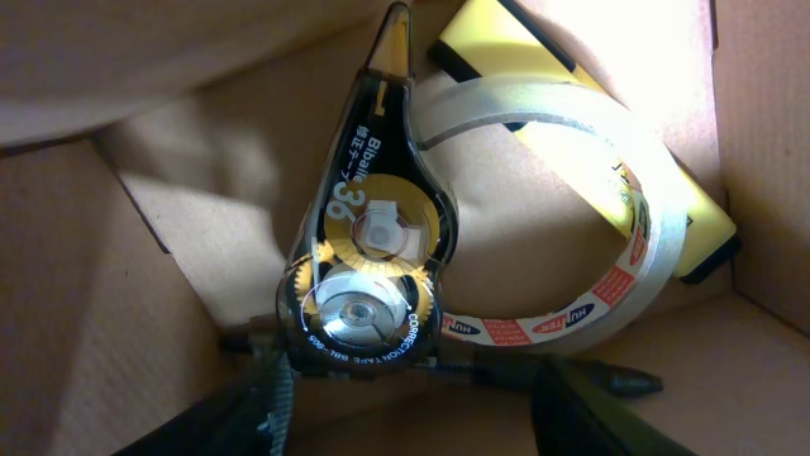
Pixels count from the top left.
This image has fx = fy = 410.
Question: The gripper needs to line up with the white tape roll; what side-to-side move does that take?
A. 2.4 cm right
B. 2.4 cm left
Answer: A. 2.4 cm right

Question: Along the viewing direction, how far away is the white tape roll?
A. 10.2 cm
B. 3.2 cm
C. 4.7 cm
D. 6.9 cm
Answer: A. 10.2 cm

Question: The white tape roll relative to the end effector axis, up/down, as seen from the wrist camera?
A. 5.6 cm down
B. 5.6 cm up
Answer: B. 5.6 cm up

